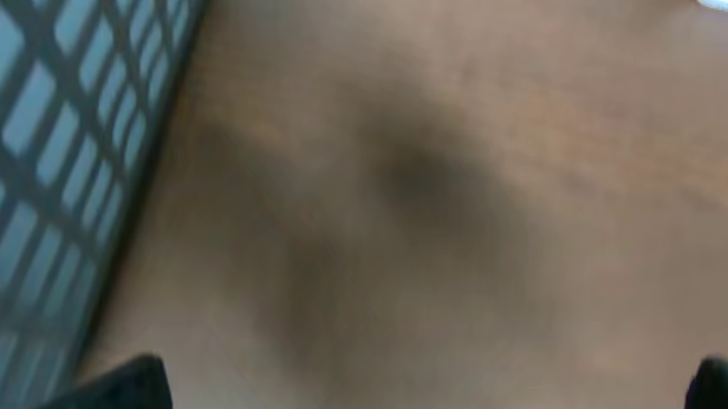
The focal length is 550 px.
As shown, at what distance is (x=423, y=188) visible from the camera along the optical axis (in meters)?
0.324

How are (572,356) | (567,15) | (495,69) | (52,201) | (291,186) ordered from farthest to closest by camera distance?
(567,15) → (495,69) → (291,186) → (572,356) → (52,201)

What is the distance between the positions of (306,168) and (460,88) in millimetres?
115

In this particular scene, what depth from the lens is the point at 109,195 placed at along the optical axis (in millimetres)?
250

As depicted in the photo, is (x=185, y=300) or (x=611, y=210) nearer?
(x=185, y=300)

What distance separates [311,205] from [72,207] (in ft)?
0.420

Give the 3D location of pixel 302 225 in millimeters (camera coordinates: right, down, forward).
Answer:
(-33, 12, 311)

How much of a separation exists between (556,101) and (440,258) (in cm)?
14.0

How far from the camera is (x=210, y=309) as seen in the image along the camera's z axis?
29.1cm

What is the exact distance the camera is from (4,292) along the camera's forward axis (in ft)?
0.601

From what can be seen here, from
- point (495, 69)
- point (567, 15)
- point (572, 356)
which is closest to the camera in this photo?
point (572, 356)

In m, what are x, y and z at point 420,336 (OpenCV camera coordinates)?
(0.031, 0.070, 0.290)

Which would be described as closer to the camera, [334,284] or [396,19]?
[334,284]

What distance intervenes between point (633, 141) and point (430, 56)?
0.484ft

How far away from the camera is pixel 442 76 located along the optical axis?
356 millimetres

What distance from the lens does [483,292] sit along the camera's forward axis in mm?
301

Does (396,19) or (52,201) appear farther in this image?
(396,19)

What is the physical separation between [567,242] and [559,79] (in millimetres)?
119

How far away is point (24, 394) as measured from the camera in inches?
8.58

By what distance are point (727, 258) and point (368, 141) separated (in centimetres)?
23.6

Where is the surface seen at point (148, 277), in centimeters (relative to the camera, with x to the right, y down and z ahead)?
(-11.0, 3.8, 29.6)

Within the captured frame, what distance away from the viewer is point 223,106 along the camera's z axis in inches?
13.33

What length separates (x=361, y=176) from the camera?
32.5 cm
